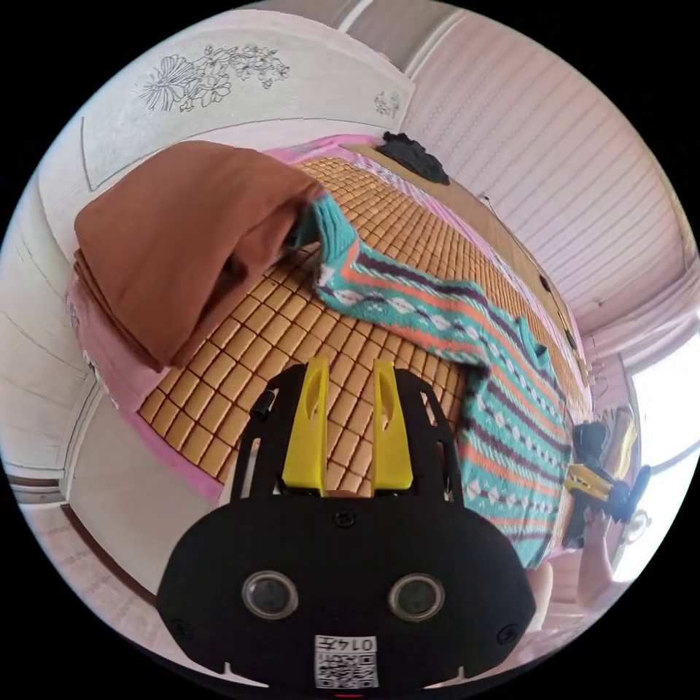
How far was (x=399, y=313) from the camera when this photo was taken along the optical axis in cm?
30.8

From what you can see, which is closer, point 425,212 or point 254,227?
point 254,227

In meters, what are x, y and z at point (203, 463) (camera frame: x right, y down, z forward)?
(-0.151, 0.106, 0.157)

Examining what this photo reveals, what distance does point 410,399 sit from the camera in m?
0.092

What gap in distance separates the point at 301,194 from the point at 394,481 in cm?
24.7

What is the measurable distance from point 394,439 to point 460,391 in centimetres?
28.8

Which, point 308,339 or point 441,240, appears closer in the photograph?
point 308,339

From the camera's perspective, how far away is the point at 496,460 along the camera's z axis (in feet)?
0.920

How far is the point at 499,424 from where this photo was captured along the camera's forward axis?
308mm

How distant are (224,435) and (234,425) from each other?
0.60 inches

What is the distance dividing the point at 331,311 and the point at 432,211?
24.22 inches

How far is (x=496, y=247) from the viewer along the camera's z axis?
0.729 meters

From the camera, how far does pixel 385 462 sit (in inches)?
2.62

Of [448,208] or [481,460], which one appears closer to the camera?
[481,460]

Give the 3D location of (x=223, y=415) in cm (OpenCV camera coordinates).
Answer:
(-13.7, 6.1, 18.6)

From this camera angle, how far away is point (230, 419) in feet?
0.617

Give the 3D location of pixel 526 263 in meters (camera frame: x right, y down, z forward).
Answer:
(1.072, -0.581, 0.912)

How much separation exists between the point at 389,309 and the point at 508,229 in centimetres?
164.9

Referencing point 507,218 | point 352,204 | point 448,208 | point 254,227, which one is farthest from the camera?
point 507,218

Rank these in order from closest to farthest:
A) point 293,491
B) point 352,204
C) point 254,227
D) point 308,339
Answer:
point 293,491, point 254,227, point 308,339, point 352,204

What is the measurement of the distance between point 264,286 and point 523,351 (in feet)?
2.018

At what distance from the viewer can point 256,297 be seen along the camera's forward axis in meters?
0.242

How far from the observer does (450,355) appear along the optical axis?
0.316 m
